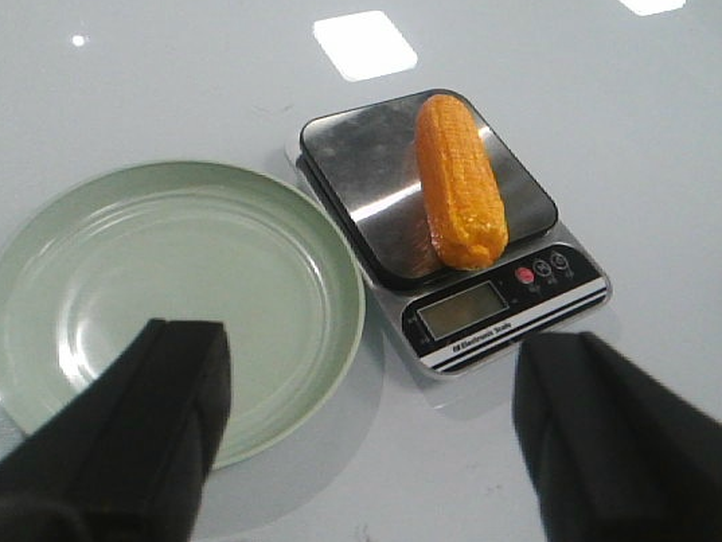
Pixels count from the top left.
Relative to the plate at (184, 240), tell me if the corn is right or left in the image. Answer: right
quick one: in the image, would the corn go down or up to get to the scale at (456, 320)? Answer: down
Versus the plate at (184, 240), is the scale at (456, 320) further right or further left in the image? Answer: right
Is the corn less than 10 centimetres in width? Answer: Yep.
